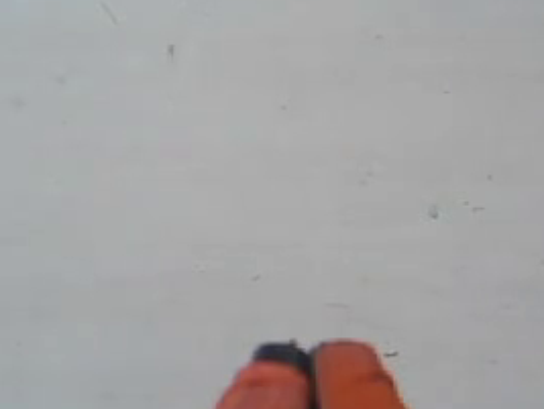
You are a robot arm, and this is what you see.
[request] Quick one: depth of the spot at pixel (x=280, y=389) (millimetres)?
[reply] 103
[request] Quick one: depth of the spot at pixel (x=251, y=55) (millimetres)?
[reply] 517
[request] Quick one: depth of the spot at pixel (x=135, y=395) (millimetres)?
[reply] 348
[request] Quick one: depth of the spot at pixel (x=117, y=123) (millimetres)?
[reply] 476
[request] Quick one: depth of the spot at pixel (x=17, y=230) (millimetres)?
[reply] 418
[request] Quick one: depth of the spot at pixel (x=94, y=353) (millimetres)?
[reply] 364
